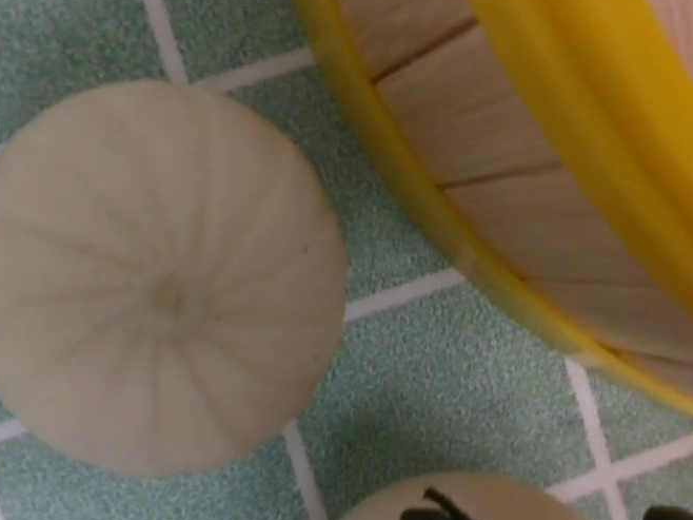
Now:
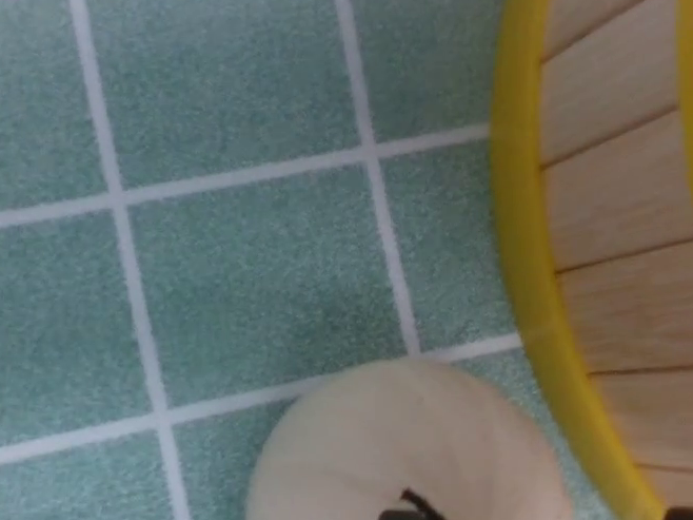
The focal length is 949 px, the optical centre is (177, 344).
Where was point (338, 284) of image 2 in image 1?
[77, 6]
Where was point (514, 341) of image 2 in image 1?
[307, 56]
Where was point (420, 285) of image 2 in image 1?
out of view
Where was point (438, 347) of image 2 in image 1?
[211, 74]
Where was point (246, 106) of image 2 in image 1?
out of view
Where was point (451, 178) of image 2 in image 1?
out of view
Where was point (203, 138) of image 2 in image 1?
out of view
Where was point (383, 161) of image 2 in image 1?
out of view
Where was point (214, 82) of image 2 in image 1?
out of view
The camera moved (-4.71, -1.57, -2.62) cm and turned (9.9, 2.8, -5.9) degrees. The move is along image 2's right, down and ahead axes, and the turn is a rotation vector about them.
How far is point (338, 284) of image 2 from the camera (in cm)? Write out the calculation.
Same point in image 1: (77, 6)
Lens distortion: small
Without the rotation = (77, 6) rotated by (-9.9, -2.8, 5.9) degrees = (61, 170)
Shift in x = 61 - 338 = -277 px
Pixels from centre = 61 - 177 = -116 px
Depth = (focal length × move right - pixels from centre × move ahead) / shift = (949 × (-4.71) - (-116) × (-2.62)) / (-277) = (-4469.79 - 303.92) / (-277) = -4773.71 / (-277) = 17.2 cm
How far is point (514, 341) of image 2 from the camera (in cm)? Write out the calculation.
Same point in image 1: (307, 56)
Lens distortion: small
Without the rotation = (307, 56) rotated by (-9.9, -2.8, 5.9) degrees = (276, 240)
Shift in x = 276 - 514 = -238 px
Pixels from centre = 276 - 177 = 99 px
Depth = (focal length × move right - pixels from centre × move ahead) / shift = (949 × (-4.71) - 99 × (-2.62)) / (-238) = (-4469.79 - (-259.38)) / (-238) = -4210.41 / (-238) = 17.7 cm
